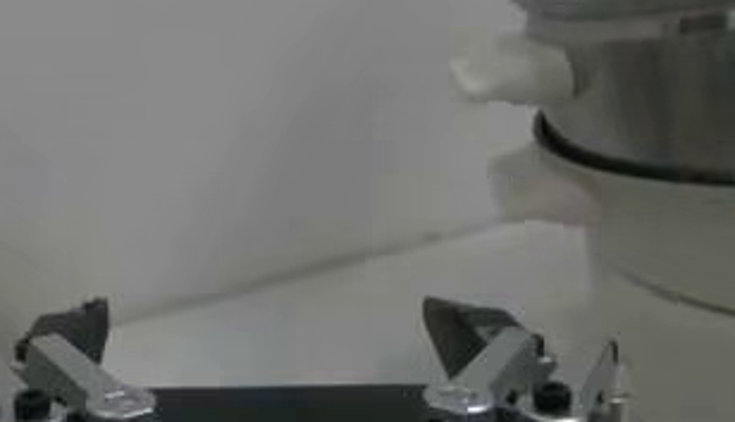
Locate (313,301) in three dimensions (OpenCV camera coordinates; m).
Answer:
(-0.048, 0.074, 0.668)

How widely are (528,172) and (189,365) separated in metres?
0.33

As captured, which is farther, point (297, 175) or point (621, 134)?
point (297, 175)

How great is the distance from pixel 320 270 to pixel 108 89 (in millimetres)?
251

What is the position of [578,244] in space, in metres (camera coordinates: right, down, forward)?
(0.157, 0.023, 0.648)

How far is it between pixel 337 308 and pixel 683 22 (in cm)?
40.5

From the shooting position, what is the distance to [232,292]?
2.382ft

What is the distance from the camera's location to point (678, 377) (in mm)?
358

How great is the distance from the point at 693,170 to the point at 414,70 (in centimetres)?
39.3

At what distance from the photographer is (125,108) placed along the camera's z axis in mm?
669

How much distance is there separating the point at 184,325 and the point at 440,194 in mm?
251

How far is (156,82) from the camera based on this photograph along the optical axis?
2.180ft

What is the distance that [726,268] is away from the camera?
319mm

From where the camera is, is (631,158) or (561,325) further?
(561,325)

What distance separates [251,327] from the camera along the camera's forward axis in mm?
646

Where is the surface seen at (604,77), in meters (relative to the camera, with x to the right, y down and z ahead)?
(0.091, -0.053, 0.329)

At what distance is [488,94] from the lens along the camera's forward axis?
360 millimetres

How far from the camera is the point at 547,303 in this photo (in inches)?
22.65

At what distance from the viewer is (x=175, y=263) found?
2.355 ft

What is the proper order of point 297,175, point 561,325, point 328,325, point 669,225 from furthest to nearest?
point 297,175 > point 328,325 > point 561,325 > point 669,225

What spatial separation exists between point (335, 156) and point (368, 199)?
0.05m

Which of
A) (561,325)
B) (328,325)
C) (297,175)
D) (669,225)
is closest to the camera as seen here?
(669,225)

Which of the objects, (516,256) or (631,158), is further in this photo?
(516,256)
